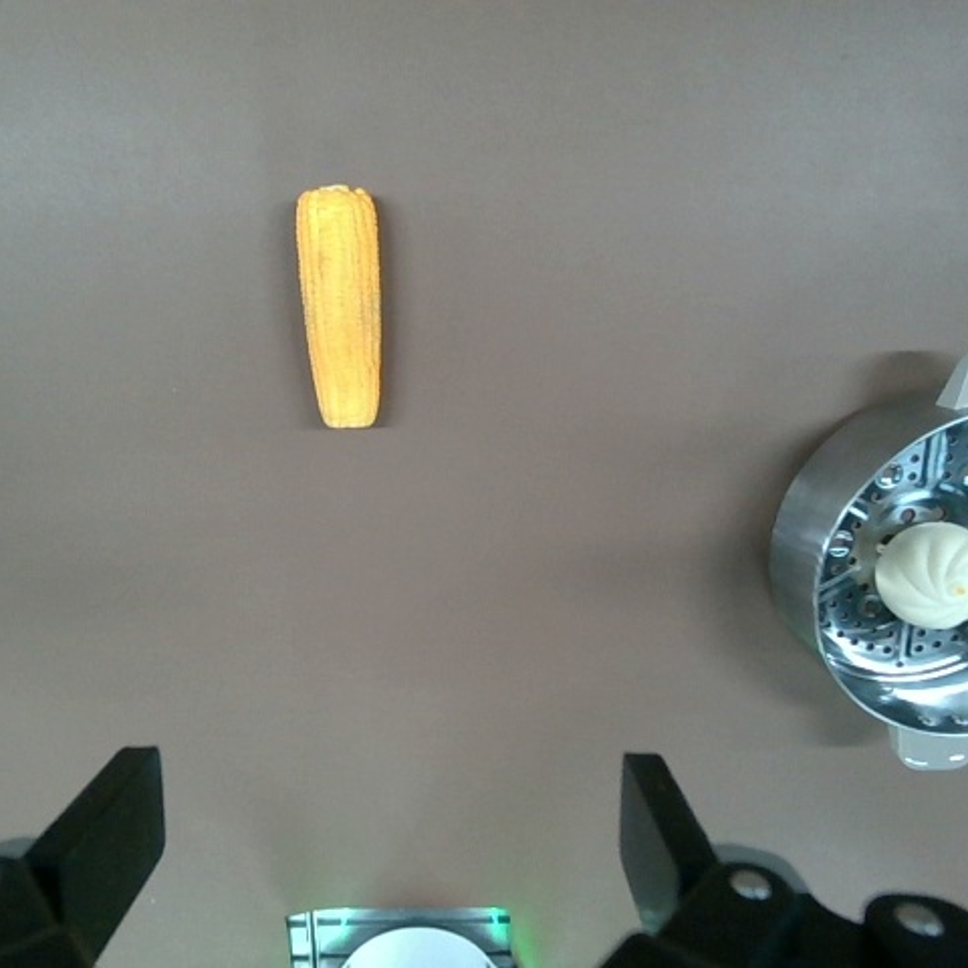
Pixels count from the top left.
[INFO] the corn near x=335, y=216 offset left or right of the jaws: 57 mm left
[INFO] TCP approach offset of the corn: 340 mm
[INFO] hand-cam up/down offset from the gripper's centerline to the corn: 188 mm up
